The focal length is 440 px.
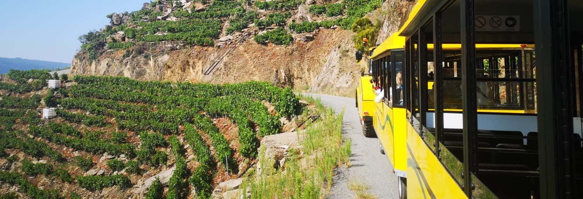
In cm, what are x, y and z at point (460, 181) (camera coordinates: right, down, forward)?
(105, 51, 275)

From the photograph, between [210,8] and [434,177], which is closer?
[434,177]

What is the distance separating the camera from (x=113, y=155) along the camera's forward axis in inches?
1166

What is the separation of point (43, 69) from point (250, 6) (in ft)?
101

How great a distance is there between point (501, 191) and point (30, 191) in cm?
2888

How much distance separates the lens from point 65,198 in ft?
80.7

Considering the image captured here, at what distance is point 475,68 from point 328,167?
6.92 m

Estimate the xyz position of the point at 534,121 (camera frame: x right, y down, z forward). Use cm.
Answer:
(241, 21, 439)

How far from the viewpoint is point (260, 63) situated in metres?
46.0

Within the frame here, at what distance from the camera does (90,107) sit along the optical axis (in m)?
41.0

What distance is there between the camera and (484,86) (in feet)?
18.0

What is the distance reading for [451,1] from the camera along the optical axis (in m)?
2.88

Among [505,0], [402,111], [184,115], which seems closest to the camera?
[505,0]

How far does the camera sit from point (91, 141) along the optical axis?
31.6m

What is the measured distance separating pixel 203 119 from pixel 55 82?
99.0ft

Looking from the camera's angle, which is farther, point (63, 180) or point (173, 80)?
point (173, 80)

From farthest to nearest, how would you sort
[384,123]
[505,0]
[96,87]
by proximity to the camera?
[96,87] > [384,123] > [505,0]

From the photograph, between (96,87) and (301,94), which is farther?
(96,87)

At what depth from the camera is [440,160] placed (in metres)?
3.39

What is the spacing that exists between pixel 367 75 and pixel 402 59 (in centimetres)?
713

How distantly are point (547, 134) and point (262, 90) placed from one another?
85.0 feet

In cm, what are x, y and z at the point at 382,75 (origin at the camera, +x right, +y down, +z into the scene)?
(180, -49, 881)

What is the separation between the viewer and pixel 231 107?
2831cm
